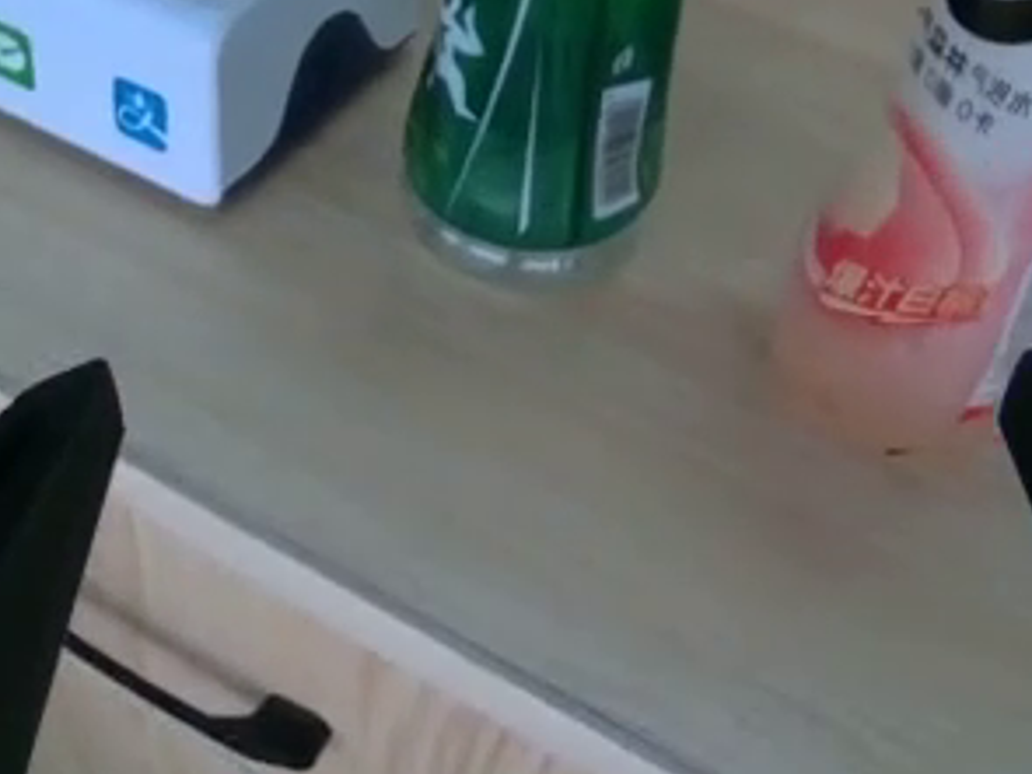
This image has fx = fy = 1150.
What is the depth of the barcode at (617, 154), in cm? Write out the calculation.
Actual size ≈ 3.5 cm
Edges: (610, 217), (627, 81)
Apparent size = √((627 − 610)² + (217 − 81)²) = 137 px
Distance from the camera = focal length × actual size / apparent size = 1150 × 3.5 / 137 = 29.4 cm
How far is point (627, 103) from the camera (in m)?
0.273
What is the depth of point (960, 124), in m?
0.215
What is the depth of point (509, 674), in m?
0.255
